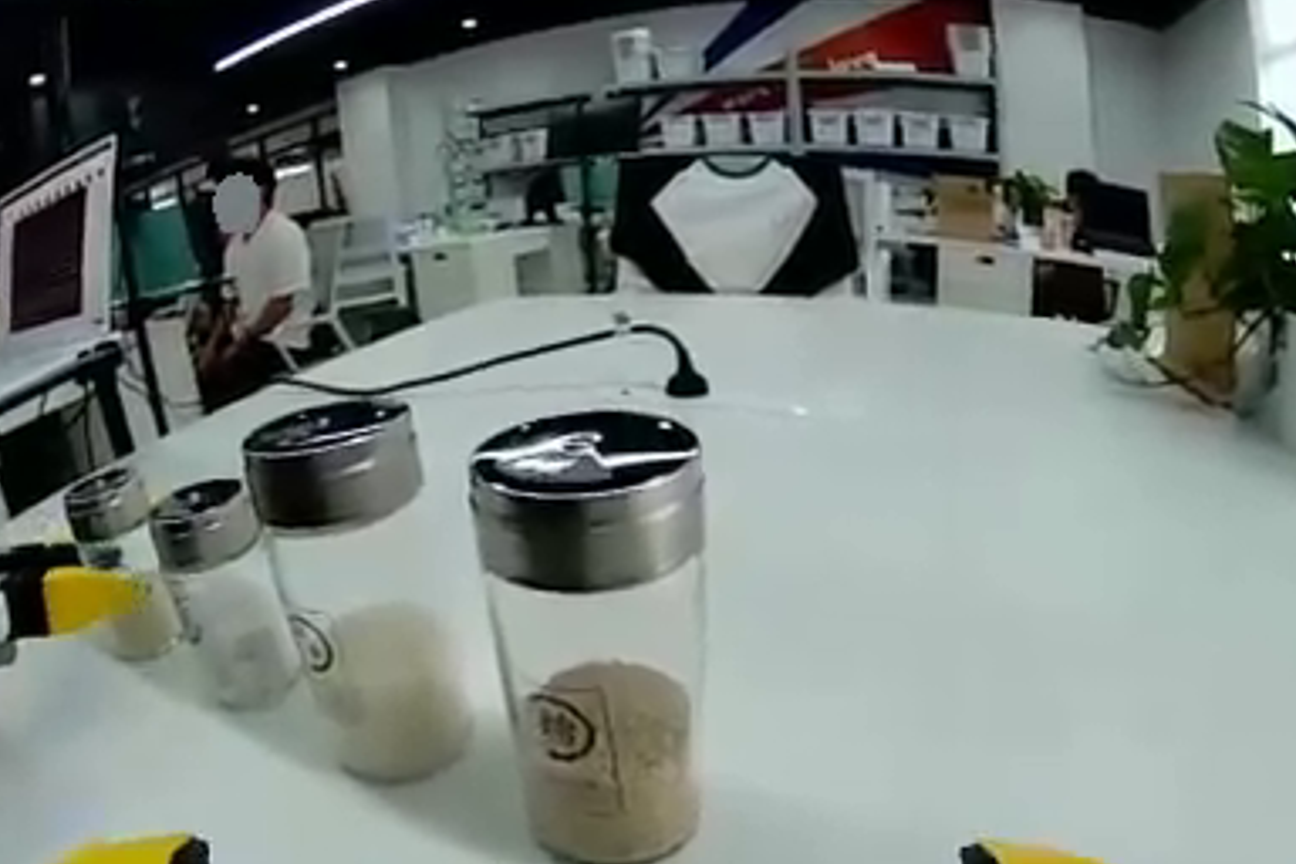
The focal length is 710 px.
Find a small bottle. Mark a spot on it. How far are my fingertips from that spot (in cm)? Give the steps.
Where the fingertips would meet: at (643, 821), depth: about 12.8 cm
Small bottle: at (585, 501), depth: about 14.4 cm
Ahead = object depth - fingertip depth = 14.4 - 12.8 = 1.6 cm
Right of the fingertips: about -1.1 cm
Down from the fingertips: about -6.2 cm
Distance = sqrt(ahead^2 + right^2 + down^2) = sqrt(1.6^2 + (-1.1)^2 + (-6.2)^2) = 6.5 cm
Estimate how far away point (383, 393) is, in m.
0.714
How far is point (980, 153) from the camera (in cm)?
366.4
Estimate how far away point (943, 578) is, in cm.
31.3
